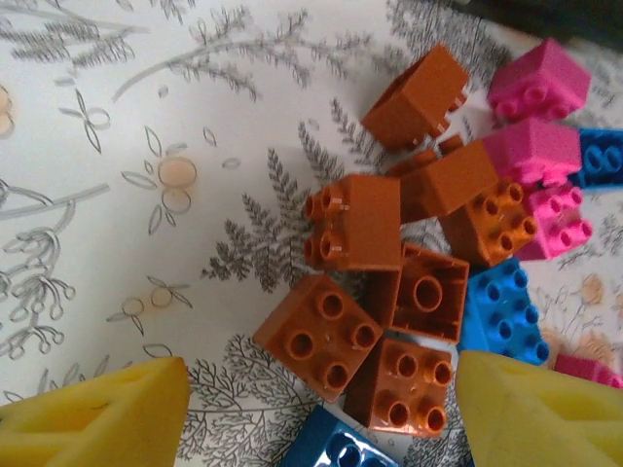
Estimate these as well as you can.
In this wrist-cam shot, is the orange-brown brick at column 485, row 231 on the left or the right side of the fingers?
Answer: right
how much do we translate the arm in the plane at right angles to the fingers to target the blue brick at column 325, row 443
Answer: right 2 millimeters, down 43 millimeters
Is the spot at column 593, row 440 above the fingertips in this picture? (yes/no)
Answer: no
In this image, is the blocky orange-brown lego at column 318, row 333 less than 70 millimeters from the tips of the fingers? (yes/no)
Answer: yes
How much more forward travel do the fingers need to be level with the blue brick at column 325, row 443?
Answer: 11 millimeters
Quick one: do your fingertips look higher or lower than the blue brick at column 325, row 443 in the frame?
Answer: higher
